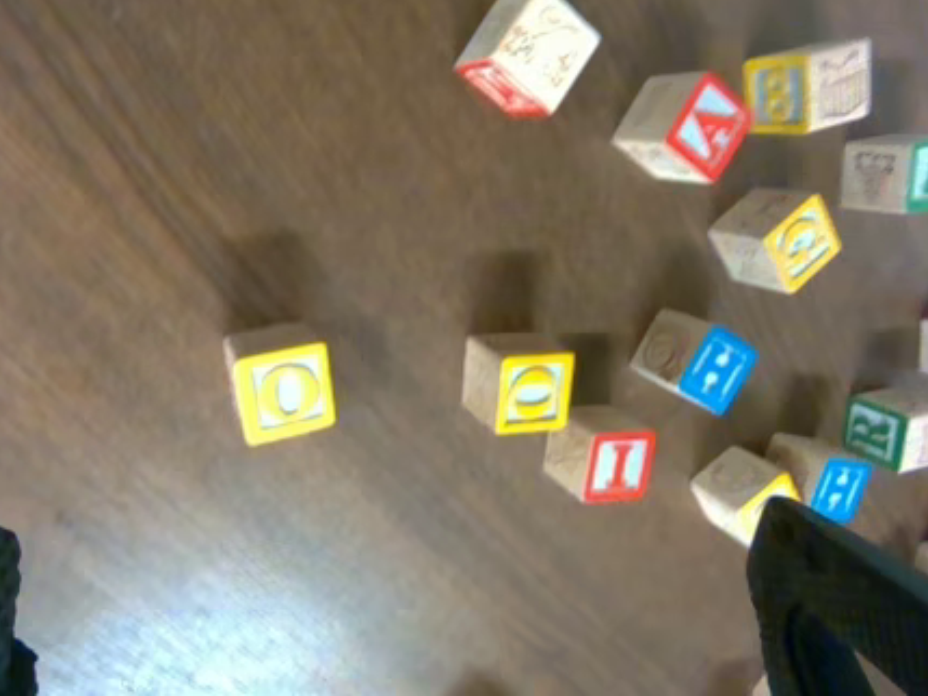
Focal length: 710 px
The wooden cube near (777,243) measures 0.047 m across.
